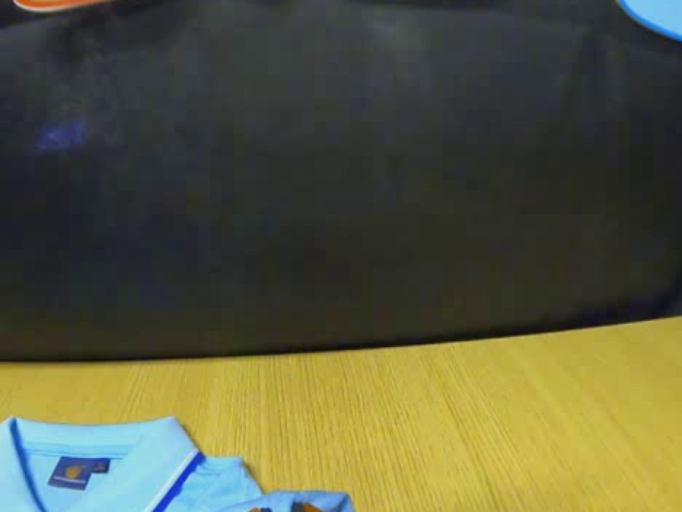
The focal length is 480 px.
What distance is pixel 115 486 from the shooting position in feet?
0.739

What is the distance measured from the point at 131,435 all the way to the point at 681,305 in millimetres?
612

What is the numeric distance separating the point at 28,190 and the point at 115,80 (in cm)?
10.9

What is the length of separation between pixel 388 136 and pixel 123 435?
0.982 feet

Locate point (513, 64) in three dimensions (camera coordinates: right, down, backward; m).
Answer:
(0.136, -0.169, -0.317)

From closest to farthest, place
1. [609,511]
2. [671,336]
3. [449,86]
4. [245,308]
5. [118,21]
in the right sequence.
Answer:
[609,511] → [118,21] → [449,86] → [245,308] → [671,336]

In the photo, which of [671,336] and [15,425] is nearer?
[15,425]

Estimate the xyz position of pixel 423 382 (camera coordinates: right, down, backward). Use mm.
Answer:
(65, 107, -340)

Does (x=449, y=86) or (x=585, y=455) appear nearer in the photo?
(x=585, y=455)

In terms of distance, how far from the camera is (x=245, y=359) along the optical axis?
1.212 feet

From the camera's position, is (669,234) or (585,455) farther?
(669,234)

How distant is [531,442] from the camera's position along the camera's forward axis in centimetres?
27.3

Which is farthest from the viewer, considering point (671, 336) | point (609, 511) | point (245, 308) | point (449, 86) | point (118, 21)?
point (671, 336)

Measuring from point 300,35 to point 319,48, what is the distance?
0.054ft

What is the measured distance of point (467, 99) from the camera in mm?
321

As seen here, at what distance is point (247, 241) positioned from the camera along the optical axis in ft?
1.089

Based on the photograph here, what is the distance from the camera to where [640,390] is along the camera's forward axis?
0.318 m

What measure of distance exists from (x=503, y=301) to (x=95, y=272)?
1.118ft

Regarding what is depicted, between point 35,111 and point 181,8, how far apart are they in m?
0.127

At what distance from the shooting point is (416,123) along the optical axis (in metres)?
0.321

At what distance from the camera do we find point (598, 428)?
0.281m

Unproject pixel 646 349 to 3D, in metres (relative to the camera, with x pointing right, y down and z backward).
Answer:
(0.301, 0.090, -0.376)

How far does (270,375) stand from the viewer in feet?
1.146
